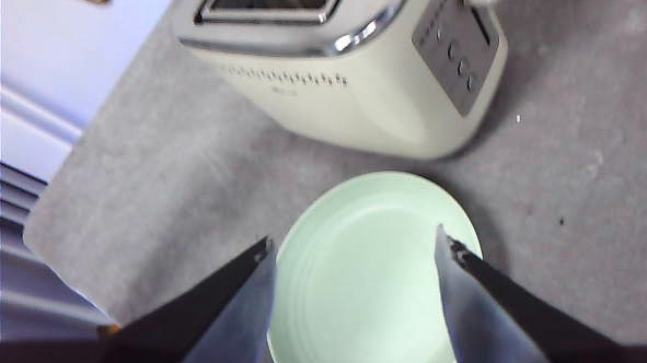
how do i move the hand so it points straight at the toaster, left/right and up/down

Just 0.4 centimetres right and 2.1 centimetres up.

